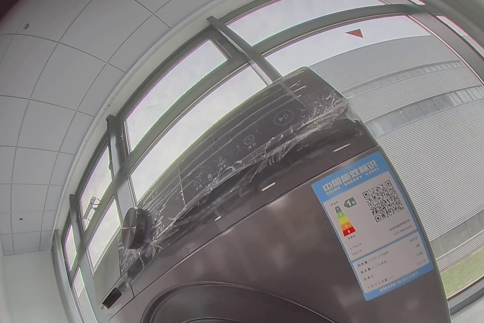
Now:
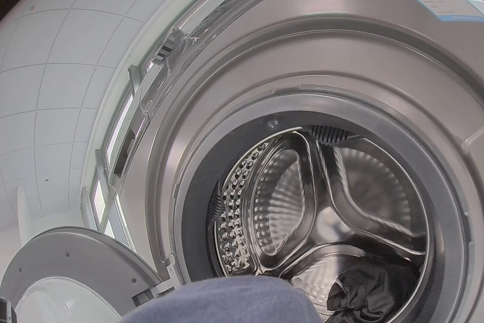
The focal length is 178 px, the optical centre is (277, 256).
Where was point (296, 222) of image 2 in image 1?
out of view
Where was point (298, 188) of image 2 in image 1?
hidden
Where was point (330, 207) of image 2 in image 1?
hidden
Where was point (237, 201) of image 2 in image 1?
hidden
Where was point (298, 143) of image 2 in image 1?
hidden
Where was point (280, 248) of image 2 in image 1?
out of view
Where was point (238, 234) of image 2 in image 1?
out of view
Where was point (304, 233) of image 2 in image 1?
out of view
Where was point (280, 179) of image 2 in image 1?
hidden
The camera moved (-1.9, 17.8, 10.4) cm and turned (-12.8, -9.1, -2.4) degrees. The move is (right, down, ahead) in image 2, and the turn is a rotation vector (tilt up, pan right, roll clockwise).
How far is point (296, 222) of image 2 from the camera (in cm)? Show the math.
In image 1: out of view, so can't triangulate
Depth ≈ 44.4 cm
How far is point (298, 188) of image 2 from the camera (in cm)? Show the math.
In image 1: hidden, so can't triangulate
Depth ≈ 42.3 cm
